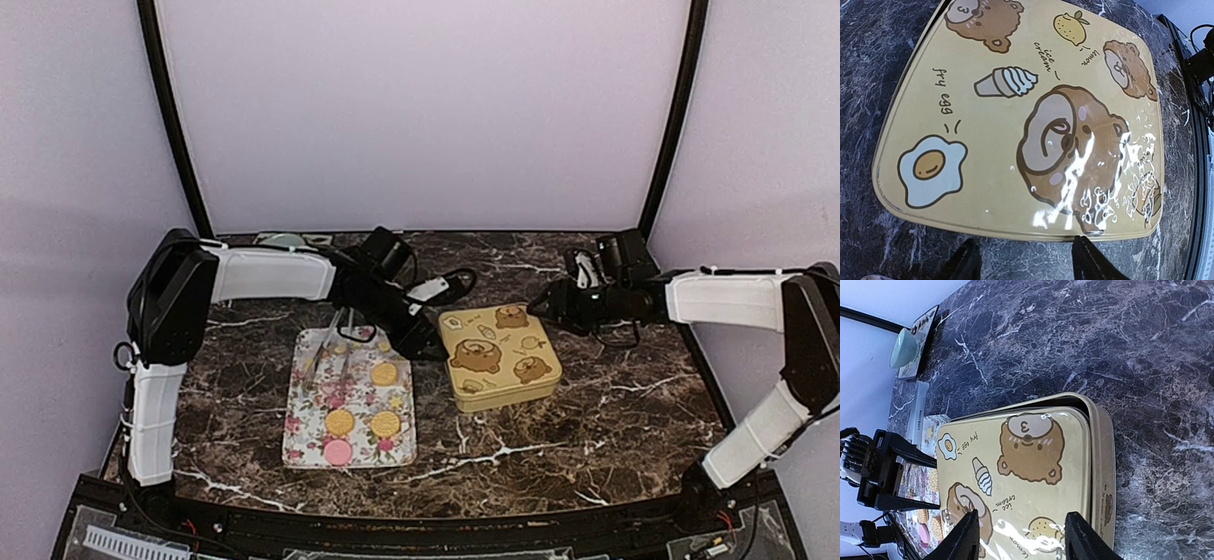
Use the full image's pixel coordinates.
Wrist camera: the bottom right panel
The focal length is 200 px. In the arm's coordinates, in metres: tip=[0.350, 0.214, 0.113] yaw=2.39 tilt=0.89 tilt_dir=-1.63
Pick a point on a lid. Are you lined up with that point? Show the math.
Lid: pixel (1021, 461)
Where the gripper would land if lowered straight down: (1058, 507)
Error right in the image ≈ -0.031 m
Error up in the image ≈ 0.031 m
Image right, in the arm's axes = (cos(yaw), sin(yaw)) = (cos(2.39), sin(2.39)) = (-0.731, 0.683)
Image up, in the arm's axes = (-sin(yaw), cos(yaw)) = (-0.683, -0.731)
Move = error right × image right + error up × image up = -0.031 × (-0.731, 0.683) + 0.031 × (-0.683, -0.731) = (0.001, -0.044) m
New position = tip + move = (0.350, 0.214) + (0.001, -0.044) = (0.351, 0.170) m
Length of the move = √(0.001² + (-0.044)²) = 0.044 m
Lined up (within 0.02 m)? 0.044 ≥ 0.02, so no
